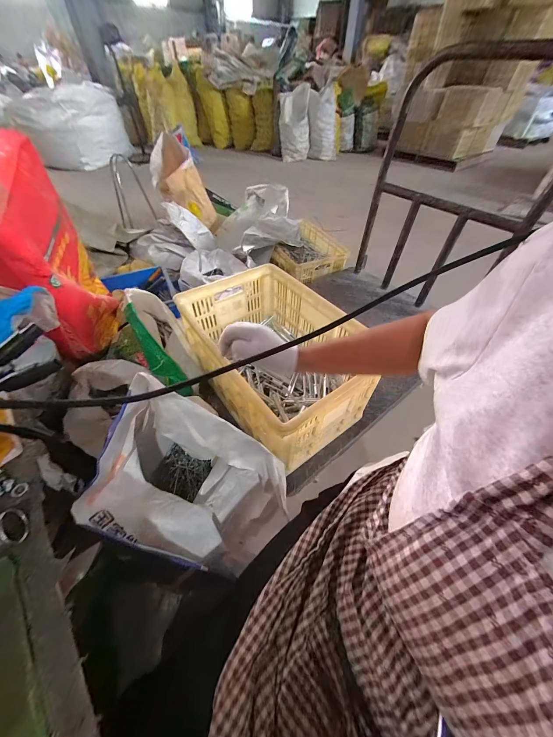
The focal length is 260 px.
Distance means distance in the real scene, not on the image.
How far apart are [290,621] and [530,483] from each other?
0.269 m

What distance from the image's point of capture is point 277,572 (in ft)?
0.926

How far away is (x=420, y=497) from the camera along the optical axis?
0.589 ft

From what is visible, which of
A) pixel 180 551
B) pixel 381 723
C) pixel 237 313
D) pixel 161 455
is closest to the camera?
pixel 381 723

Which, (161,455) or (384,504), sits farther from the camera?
(161,455)

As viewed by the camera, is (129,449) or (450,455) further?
(129,449)

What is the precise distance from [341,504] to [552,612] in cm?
22.5

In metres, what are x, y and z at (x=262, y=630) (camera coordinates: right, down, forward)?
(-0.014, 0.256, 0.252)

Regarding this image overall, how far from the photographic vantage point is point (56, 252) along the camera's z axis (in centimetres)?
62.1

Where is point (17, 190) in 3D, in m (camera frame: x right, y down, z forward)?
(-0.495, -0.340, 0.494)

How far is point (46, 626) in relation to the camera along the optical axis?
0.193 m

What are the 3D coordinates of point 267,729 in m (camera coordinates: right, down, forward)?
(-0.008, 0.306, 0.219)

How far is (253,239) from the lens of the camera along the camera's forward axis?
3.671 ft

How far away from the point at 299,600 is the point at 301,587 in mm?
10

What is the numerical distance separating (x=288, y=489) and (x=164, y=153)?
5.957 feet

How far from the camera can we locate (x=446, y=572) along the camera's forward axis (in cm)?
14.9

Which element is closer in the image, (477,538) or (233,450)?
(477,538)

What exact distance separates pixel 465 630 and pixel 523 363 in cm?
15.1

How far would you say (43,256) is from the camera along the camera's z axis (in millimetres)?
561

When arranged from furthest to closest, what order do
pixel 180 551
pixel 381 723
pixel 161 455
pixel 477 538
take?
pixel 161 455, pixel 180 551, pixel 381 723, pixel 477 538

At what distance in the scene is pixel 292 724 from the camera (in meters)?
0.230

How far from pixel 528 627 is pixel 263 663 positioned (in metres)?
0.238

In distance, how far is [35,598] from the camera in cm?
20.1
